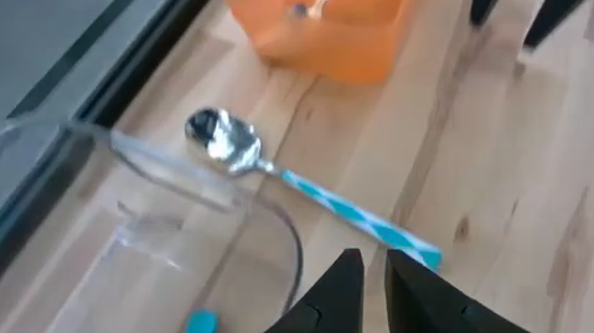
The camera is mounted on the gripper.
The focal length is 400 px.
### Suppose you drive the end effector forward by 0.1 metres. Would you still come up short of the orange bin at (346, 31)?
Yes.

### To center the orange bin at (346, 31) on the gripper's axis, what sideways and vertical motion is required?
Left: 0.005 metres, up: 0.067 metres.

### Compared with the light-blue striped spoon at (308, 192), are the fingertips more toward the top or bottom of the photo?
Bottom.

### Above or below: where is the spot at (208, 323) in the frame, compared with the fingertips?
Below.

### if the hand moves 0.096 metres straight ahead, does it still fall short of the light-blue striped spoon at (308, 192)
Yes.

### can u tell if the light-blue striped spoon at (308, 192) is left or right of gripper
Left.

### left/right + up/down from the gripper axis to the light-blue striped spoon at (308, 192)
Left: 0.030 metres, down: 0.036 metres.

